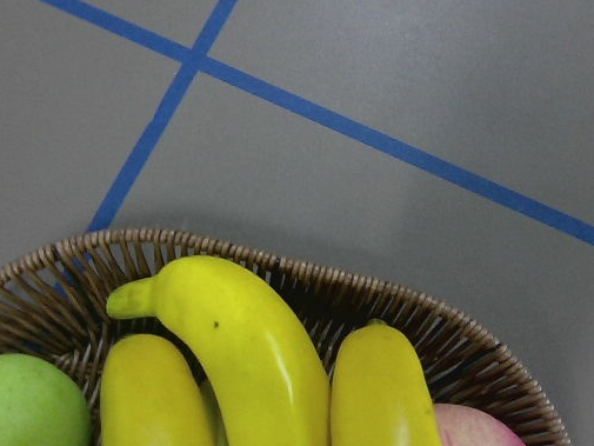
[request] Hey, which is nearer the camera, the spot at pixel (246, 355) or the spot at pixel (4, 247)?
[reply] spot at pixel (246, 355)
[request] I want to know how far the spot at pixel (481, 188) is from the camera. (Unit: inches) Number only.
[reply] 12
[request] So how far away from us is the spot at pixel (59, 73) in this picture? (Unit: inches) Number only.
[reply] 12
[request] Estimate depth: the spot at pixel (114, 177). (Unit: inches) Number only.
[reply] 12
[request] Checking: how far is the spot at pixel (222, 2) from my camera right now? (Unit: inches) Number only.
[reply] 13
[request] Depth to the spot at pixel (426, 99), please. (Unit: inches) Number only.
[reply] 12
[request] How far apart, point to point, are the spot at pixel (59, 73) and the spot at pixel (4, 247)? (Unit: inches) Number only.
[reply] 4
